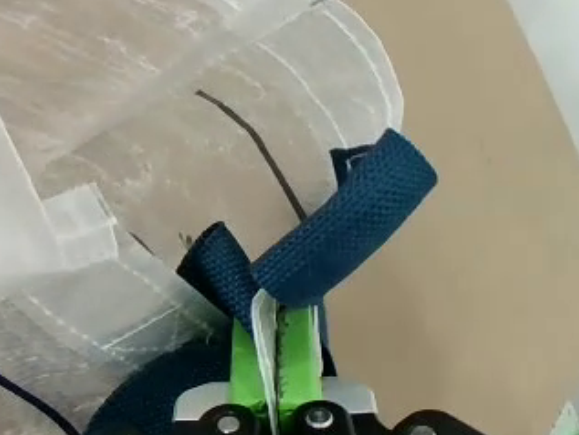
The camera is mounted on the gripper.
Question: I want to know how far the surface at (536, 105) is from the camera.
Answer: around 0.723 m

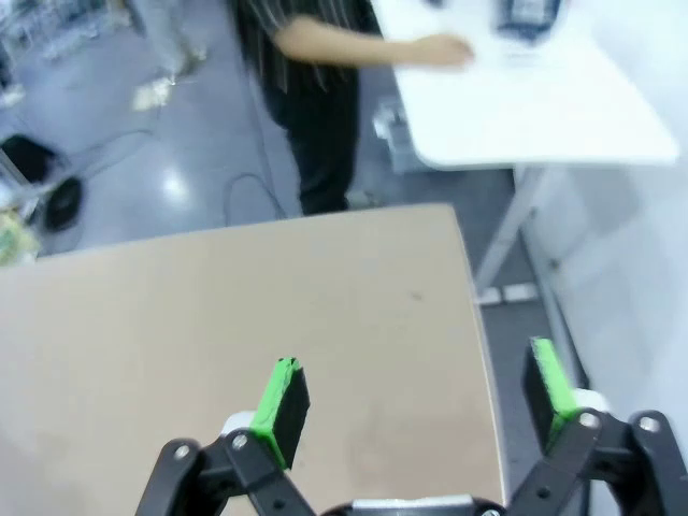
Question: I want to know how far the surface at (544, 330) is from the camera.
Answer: around 1.278 m

